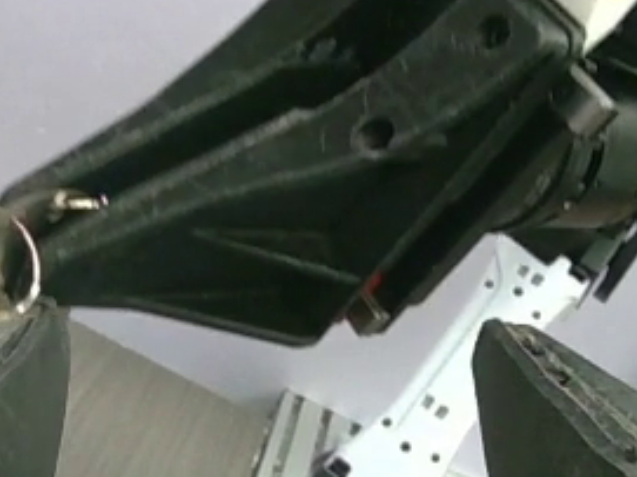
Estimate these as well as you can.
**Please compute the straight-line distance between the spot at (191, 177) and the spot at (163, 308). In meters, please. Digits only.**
0.033

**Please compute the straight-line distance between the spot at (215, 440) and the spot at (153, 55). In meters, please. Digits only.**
0.323

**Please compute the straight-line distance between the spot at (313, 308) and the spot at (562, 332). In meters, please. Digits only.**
0.612

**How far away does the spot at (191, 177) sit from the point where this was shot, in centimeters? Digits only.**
19.4

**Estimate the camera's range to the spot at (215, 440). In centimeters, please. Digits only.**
75.8

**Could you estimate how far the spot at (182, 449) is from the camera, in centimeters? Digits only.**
73.0

